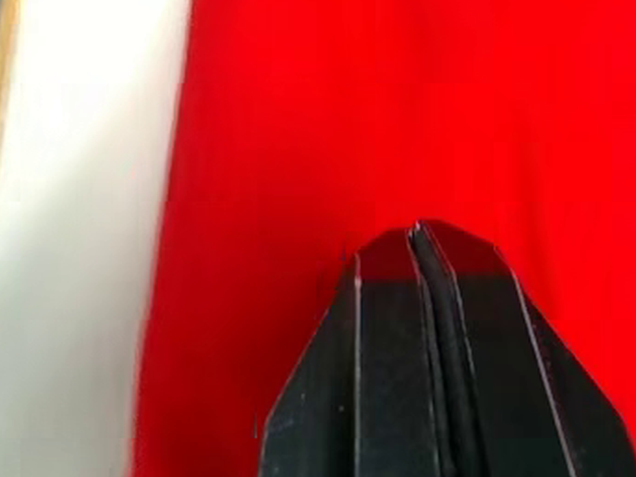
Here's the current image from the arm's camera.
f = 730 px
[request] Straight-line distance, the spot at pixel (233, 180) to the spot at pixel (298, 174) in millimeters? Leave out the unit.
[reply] 10
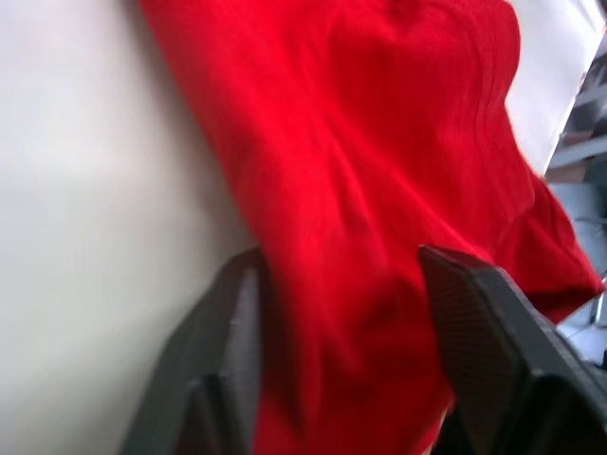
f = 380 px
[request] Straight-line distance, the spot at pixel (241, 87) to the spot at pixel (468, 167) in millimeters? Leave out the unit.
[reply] 84
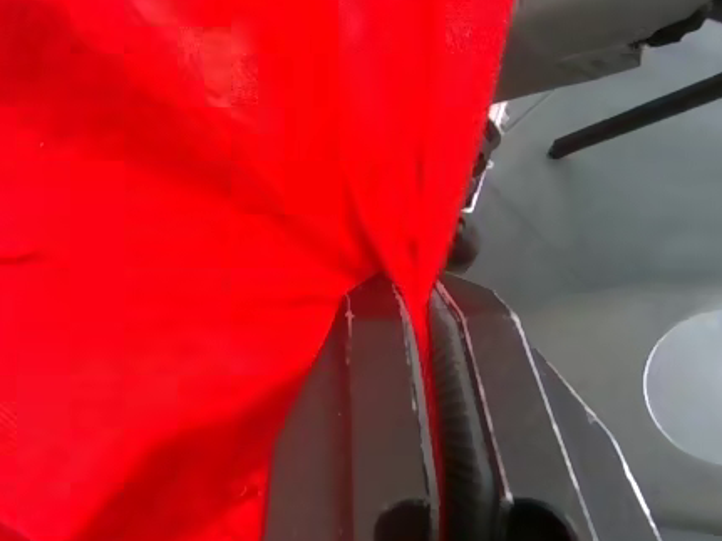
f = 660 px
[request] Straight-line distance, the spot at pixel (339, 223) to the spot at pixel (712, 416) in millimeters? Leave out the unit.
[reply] 189
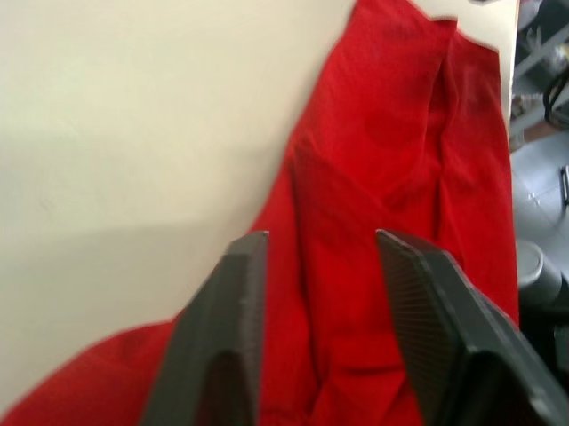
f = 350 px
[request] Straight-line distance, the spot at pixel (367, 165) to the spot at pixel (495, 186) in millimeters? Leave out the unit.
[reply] 90
